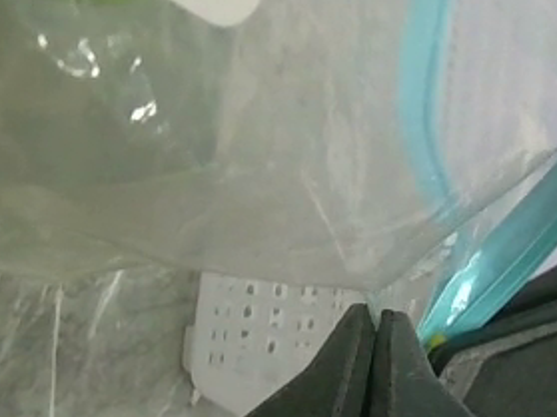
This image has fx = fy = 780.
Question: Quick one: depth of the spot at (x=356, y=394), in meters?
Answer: approx. 0.10 m

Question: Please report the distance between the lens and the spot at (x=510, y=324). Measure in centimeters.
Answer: approx. 16 cm

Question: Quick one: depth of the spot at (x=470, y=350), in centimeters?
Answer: approx. 15 cm

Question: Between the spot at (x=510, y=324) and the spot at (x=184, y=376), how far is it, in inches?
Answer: approx. 8 in

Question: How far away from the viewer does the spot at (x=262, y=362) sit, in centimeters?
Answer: approx. 31 cm

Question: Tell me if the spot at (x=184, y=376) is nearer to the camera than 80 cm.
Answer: yes

